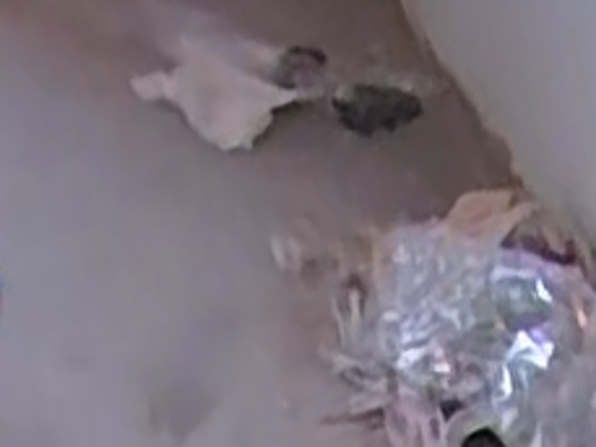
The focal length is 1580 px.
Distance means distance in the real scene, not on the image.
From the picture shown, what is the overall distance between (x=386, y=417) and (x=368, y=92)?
43.1 centimetres

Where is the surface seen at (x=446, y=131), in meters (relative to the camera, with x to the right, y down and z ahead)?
(0.156, -0.097, 1.655)

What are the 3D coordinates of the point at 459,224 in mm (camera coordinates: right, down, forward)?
(150, 1, 1464)

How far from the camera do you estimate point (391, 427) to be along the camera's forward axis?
129.8cm

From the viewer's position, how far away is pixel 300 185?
1.625m

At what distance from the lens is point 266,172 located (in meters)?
1.634

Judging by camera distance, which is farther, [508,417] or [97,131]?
[97,131]

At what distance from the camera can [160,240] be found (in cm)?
151.9

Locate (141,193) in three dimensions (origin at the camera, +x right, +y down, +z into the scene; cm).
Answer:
(-15.6, -3.0, 157.3)

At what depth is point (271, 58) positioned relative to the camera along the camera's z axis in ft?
5.260

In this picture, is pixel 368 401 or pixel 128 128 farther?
pixel 128 128

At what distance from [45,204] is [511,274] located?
0.460 metres

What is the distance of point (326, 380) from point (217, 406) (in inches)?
3.77

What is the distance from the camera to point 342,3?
5.317ft

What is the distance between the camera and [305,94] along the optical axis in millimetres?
1609

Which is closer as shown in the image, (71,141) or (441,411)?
(441,411)

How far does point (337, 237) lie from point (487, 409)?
26.8cm

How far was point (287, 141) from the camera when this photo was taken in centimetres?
164.1

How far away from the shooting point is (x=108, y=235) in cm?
152.1

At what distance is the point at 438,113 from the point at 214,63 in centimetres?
24.1

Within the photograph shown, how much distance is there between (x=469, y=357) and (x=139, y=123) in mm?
477
